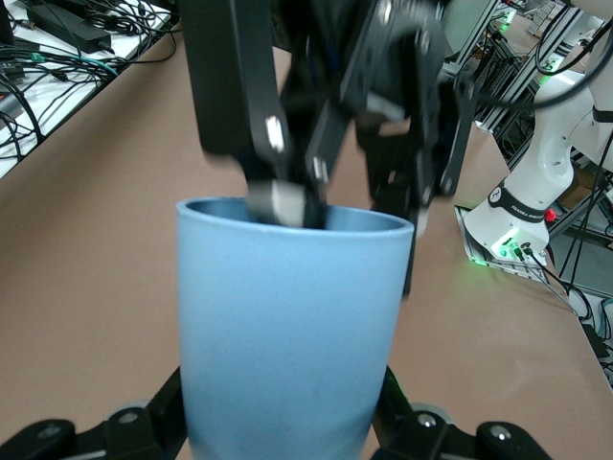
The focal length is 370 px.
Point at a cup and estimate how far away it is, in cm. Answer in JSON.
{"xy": [288, 310], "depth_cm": 9.5}
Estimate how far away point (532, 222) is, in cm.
83.6
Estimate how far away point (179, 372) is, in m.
0.142
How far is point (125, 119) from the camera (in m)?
0.821
